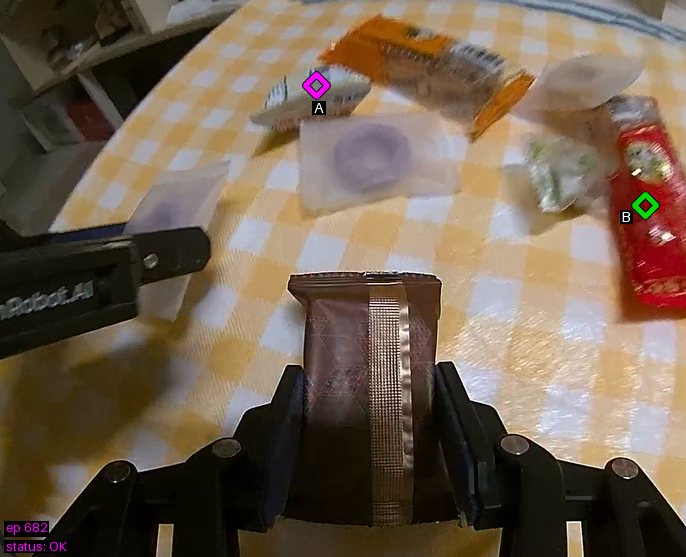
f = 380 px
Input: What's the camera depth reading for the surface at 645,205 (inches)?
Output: 4.7 inches
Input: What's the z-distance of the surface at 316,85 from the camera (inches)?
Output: 7.1 inches
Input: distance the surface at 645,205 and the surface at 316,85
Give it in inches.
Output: 6.6 inches
